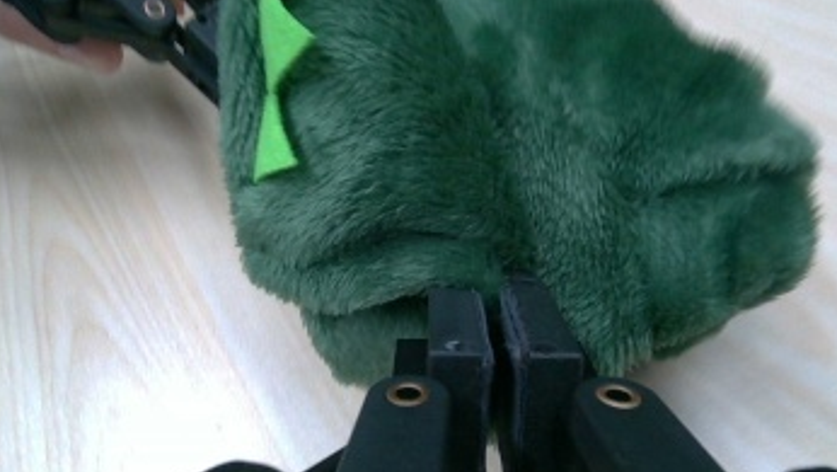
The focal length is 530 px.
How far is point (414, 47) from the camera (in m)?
0.092
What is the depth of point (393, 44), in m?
0.091
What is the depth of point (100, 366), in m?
0.162
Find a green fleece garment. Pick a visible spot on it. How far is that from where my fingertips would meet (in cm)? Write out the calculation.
Where the fingertips would meet: pixel (471, 301), depth ≈ 11.2 cm
Green fleece garment: pixel (528, 134), depth ≈ 12.1 cm
Forward = object depth - fingertip depth = 12.1 - 11.2 = 0.9 cm
Right of the fingertips ≈ 1.4 cm
Down from the fingertips ≈ -3.8 cm
Distance = √(forward² + right² + down²) = √(0.9² + 1.4² + (-3.8)²) = 4.1 cm
